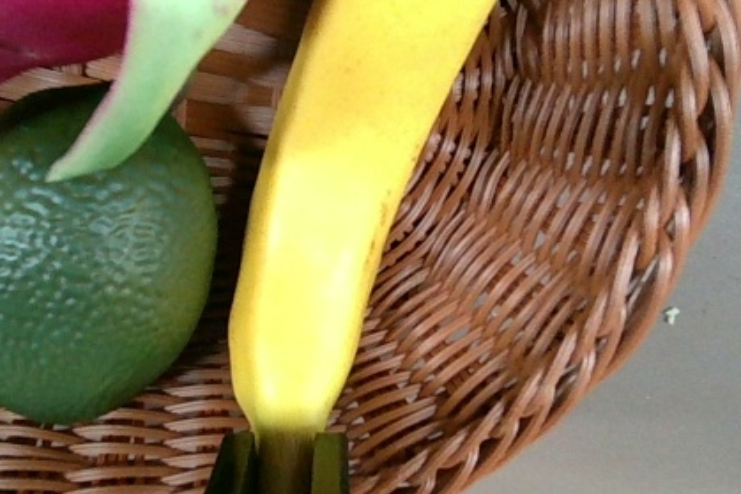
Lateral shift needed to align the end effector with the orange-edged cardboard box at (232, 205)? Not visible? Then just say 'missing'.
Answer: missing
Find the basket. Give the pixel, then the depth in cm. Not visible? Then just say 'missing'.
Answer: (556, 239), 16.5 cm
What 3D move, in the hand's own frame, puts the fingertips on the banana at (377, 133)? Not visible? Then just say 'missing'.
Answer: 2.0 cm to the right, 8.0 cm up, 1.4 cm back.
